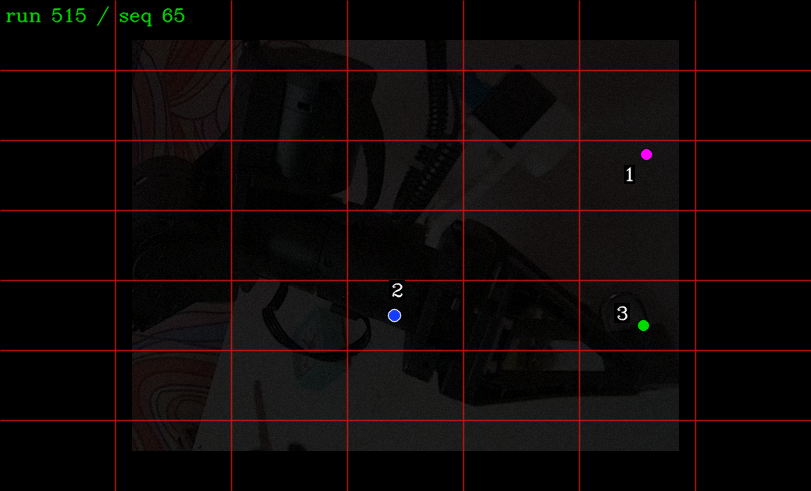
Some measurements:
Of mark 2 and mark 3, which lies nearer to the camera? Mark 2.
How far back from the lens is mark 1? Approximately 33.6cm.
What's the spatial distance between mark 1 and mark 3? Approximately 9.7cm.
